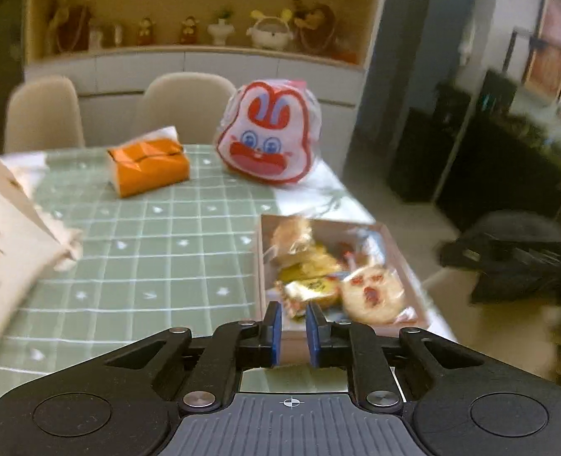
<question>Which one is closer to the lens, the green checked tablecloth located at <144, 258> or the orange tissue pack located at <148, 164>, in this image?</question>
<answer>the green checked tablecloth</answer>
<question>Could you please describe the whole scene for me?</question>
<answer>A table with a green checked cloth holds an open box of packaged items, an orange pack with white tissue showing, and a bag with a cartoon face on it. Chairs stand around the table, and a shelf with small ornaments and baskets is behind it. Dark gripper parts are visible along the bottom of the picture.</answer>
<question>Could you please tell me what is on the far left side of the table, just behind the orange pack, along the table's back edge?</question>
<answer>Beige chairs are behind the table there.</answer>
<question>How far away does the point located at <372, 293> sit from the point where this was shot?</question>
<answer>about 14.1 inches</answer>
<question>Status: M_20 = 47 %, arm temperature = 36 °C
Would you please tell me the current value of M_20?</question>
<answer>M_20 is 47 %.</answer>
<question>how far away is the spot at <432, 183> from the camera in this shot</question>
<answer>about 91.4 inches</answer>
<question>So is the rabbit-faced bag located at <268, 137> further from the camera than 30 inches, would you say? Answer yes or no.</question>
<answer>no</answer>
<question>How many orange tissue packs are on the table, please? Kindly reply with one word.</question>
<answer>One</answer>
